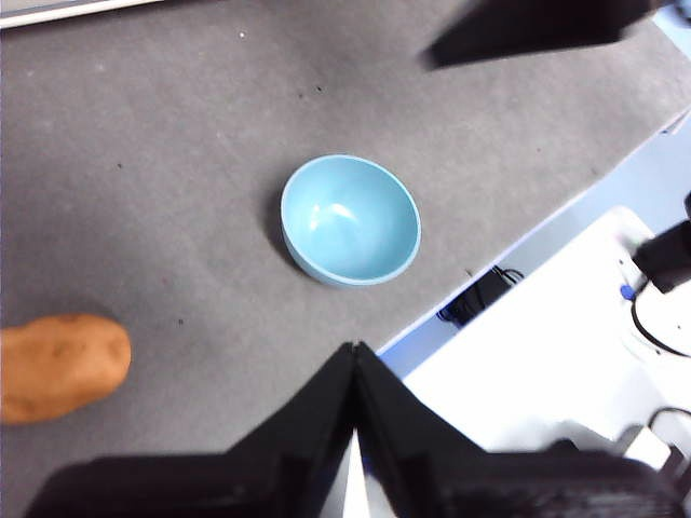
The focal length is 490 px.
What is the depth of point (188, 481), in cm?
5.4
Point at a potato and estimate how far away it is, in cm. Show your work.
Location: (63, 360)
Edge pixels: (65, 315), (65, 413)
Apparent size = 413 - 315 = 98 px
Actual size ≈ 6.2 cm
Distance = focal length * actual size / apparent size = 490 * 6.2 / 98 = 31.0 cm
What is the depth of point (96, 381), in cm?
30.4
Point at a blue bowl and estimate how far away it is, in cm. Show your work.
Location: (349, 215)
Edge pixels: (282, 220), (419, 220)
Apparent size = 419 - 282 = 137 px
Actual size ≈ 11.7 cm
Distance = focal length * actual size / apparent size = 490 * 11.7 / 137 = 41.8 cm
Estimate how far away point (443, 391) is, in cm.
42.3
